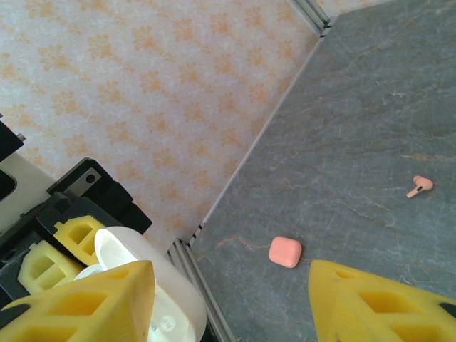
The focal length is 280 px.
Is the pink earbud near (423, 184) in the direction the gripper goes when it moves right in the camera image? yes
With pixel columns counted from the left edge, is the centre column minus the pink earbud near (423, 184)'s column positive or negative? negative
